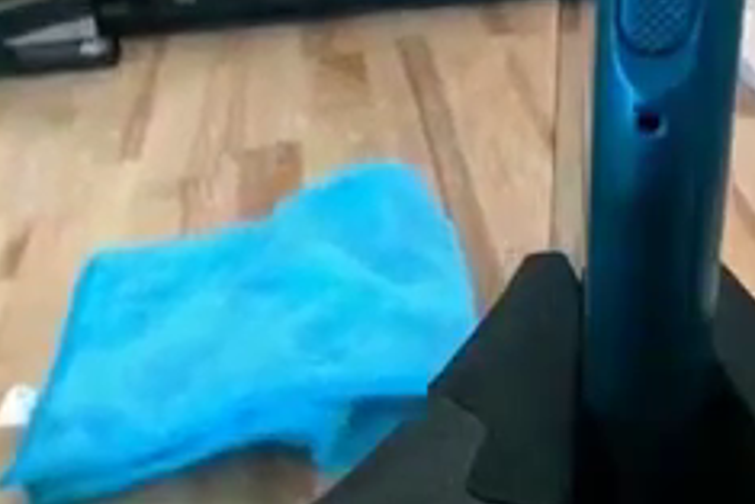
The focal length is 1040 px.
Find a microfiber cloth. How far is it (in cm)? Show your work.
Pixel: (268, 332)
Edge pixels: (29, 426), (468, 278)
Size in the image = sqrt((468 - 29)^2 + (426 - 278)^2) = 463 px
Physical size: about 17.5 cm
Distance from the camera = focal length * physical size / size in the image = 1040 * 17.5 / 463 = 39.3 cm
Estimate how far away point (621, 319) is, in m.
0.074
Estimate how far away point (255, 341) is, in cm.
41.0
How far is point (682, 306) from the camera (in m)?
0.073
